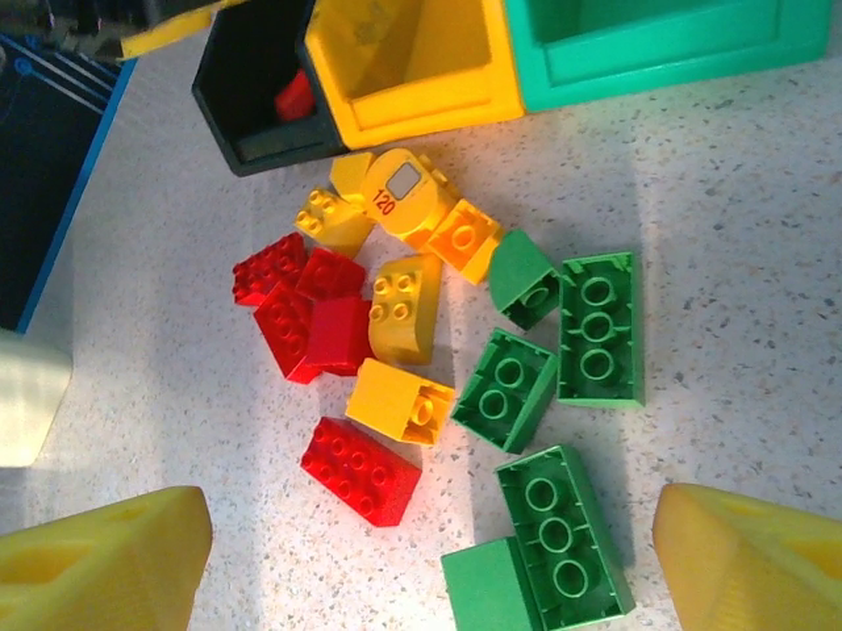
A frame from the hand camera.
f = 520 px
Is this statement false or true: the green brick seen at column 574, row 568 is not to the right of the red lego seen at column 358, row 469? False.
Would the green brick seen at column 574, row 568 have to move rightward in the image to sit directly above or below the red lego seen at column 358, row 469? No.
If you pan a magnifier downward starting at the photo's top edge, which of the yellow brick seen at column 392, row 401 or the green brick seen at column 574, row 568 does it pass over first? The yellow brick.
